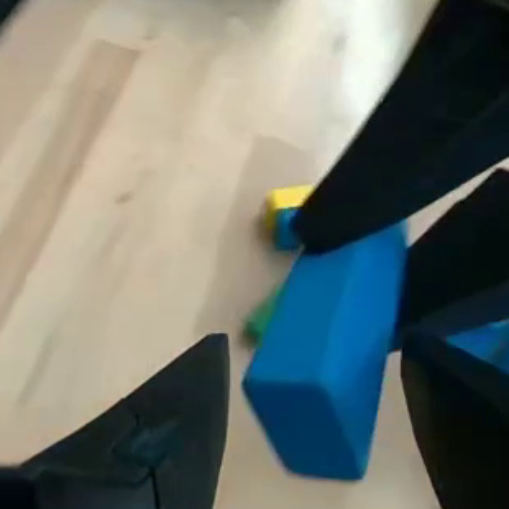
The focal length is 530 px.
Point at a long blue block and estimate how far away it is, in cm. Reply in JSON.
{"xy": [312, 383], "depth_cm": 8.0}
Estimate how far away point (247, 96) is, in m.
0.383
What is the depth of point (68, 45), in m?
0.368
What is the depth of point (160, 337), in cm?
28.3
